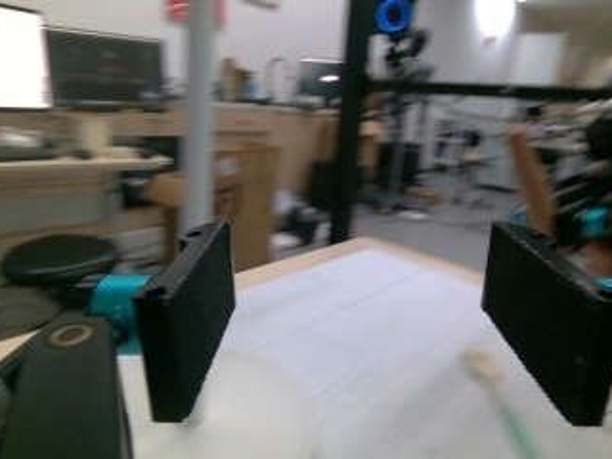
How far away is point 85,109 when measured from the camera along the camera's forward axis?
1.76 meters

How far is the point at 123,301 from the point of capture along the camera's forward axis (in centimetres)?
8.0

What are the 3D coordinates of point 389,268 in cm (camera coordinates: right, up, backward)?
(15.4, -7.2, -76.4)

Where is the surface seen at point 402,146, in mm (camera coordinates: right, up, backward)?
(980, 844, -4167)

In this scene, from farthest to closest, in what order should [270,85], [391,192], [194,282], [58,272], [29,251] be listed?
1. [391,192]
2. [270,85]
3. [29,251]
4. [58,272]
5. [194,282]

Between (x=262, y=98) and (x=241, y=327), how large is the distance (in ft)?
11.06

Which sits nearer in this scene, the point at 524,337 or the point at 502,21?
the point at 524,337

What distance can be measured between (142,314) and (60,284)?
1223mm

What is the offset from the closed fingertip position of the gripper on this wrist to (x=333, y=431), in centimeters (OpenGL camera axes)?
(1.1, -17.6, -26.1)

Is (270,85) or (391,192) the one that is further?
(391,192)

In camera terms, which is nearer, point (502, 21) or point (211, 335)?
point (211, 335)

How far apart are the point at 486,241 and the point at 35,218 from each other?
9.301ft

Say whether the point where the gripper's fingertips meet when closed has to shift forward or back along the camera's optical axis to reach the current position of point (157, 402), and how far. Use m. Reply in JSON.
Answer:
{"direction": "back", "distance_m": 0.038}

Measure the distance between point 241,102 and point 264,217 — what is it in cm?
148.1

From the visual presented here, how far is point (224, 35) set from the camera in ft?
10.87

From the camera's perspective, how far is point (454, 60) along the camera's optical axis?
5.07 m

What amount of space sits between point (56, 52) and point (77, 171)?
0.55 m

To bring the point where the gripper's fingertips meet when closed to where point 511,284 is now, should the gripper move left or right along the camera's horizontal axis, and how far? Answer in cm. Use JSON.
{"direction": "right", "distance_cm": 3.3}

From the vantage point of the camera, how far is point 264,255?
7.645ft

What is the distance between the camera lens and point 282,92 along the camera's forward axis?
3782 mm

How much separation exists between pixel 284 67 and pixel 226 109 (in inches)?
40.88

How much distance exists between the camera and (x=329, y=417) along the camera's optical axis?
0.39m

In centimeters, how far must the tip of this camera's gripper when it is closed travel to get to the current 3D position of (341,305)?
51.2

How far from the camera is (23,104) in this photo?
5.114 feet

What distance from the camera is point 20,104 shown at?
5.088 feet

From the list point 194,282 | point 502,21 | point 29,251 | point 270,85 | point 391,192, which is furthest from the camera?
point 502,21

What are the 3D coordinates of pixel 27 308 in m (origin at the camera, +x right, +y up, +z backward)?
(-1.102, -0.315, -1.664)
